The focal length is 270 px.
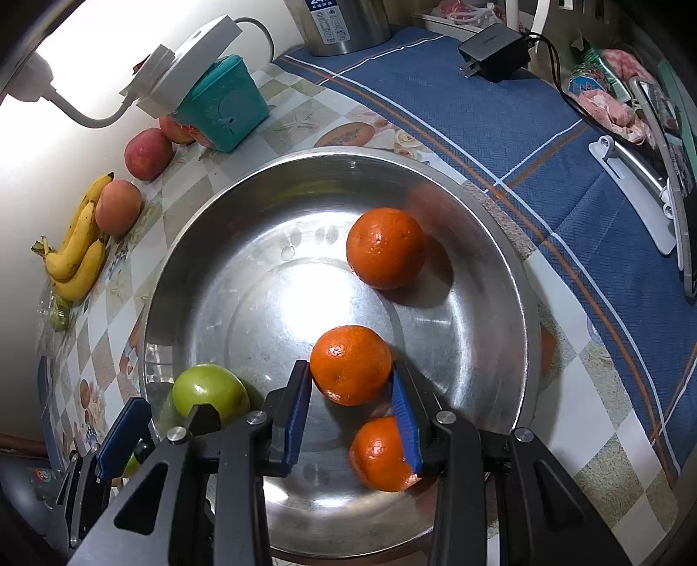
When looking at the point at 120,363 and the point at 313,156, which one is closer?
the point at 313,156

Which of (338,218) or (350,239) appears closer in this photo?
(350,239)

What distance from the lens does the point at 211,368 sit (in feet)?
0.447

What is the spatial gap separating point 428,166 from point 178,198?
24.6 centimetres

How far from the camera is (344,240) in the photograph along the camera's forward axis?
6.19 inches

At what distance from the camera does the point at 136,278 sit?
0.701ft

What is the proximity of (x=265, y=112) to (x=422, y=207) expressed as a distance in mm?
212

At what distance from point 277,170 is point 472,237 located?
12.1 cm

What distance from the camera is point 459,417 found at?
0.246ft

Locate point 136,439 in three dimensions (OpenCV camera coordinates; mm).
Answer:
(-123, 81, 103)

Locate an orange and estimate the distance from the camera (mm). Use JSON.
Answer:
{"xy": [350, 365], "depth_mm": 107}

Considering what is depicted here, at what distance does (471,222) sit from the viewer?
110 millimetres

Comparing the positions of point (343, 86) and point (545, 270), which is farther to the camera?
point (343, 86)

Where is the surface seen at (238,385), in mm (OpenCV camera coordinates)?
(-62, 49, 138)

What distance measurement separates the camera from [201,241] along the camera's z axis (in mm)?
165

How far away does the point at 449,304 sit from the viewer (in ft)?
0.425

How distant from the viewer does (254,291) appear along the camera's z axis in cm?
16.7

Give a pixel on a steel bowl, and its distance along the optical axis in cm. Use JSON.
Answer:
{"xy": [479, 290], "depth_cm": 11.7}

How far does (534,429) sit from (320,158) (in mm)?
192
